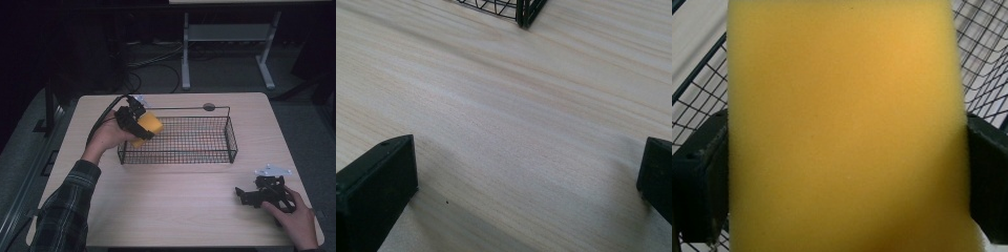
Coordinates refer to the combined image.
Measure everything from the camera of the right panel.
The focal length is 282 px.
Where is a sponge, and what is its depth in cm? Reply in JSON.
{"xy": [840, 124], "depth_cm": 7.6}
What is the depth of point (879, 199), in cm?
7.4
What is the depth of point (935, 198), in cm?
7.6
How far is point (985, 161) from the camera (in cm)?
7.3
